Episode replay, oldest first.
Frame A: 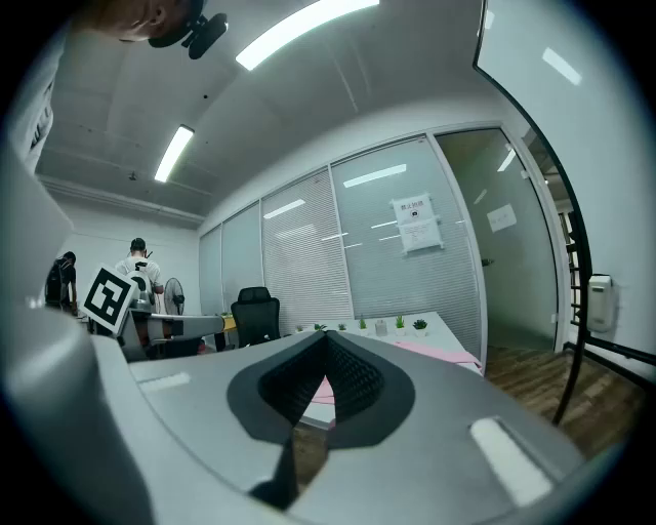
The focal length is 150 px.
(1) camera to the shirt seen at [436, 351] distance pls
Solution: Roughly 50 centimeters.
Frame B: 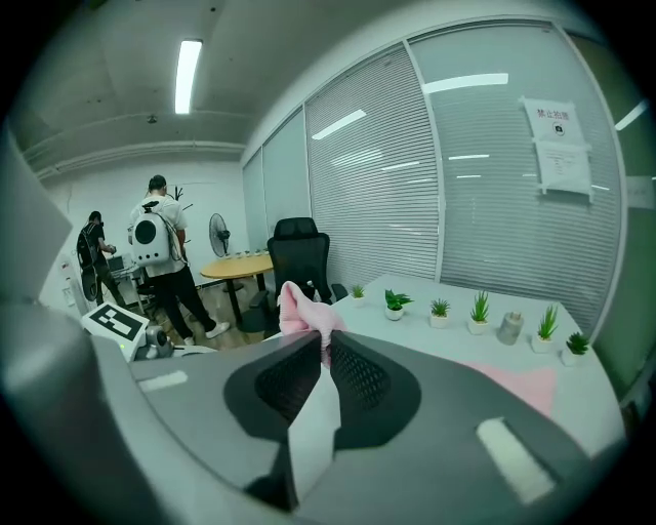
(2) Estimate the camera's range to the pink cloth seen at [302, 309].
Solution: I'd say 12 centimeters.
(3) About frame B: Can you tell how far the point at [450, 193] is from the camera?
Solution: The depth is 65 centimeters.
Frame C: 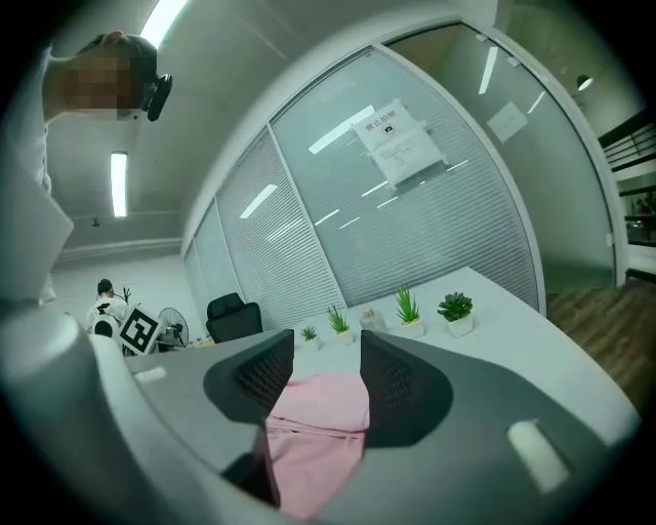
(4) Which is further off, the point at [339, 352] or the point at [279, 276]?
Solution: The point at [279, 276] is deeper.
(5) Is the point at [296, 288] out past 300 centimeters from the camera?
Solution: no
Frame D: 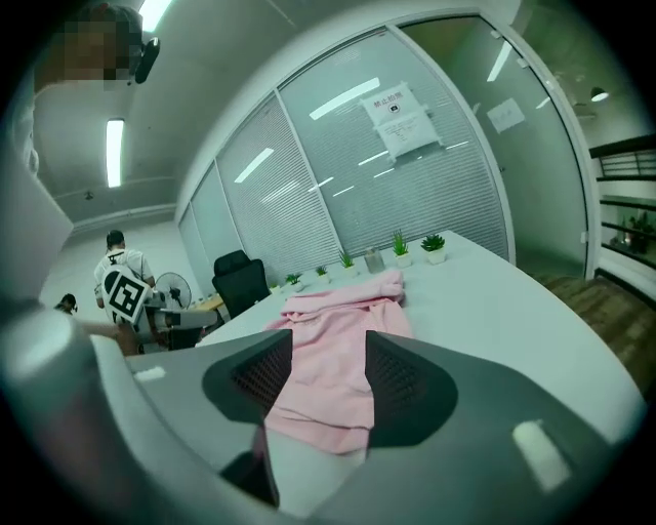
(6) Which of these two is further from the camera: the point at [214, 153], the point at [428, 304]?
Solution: The point at [214, 153] is the more distant one.
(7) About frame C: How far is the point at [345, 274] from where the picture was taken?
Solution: It's roughly 93 centimeters from the lens.
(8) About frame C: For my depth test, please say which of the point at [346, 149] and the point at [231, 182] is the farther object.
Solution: I think the point at [231, 182].
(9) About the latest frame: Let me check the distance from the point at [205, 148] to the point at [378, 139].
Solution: 223 centimeters
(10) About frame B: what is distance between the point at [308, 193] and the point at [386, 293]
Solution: Close to 123 centimeters.
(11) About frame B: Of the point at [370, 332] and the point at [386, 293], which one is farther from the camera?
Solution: Looks like the point at [386, 293].
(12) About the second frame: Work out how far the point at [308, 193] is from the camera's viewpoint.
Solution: It's roughly 142 centimeters from the lens.
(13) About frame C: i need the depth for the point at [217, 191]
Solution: Its depth is about 157 centimeters.
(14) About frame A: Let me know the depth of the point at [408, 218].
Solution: Somewhere near 122 centimeters.
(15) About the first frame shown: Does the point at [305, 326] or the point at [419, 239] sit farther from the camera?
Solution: The more distant is the point at [305, 326].
